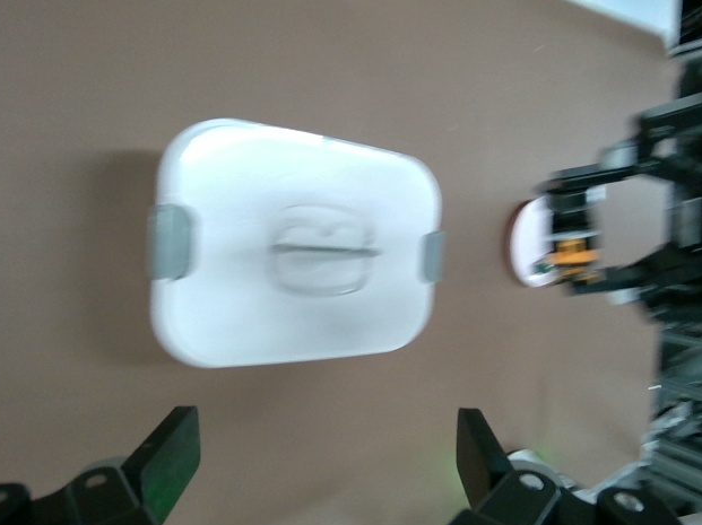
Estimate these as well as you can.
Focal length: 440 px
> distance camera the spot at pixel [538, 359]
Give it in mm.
about 973 mm
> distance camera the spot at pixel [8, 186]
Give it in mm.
about 443 mm
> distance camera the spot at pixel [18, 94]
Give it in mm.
about 442 mm
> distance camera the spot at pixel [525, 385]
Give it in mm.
about 951 mm
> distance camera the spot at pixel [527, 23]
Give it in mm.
about 856 mm
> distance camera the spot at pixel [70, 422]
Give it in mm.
about 490 mm
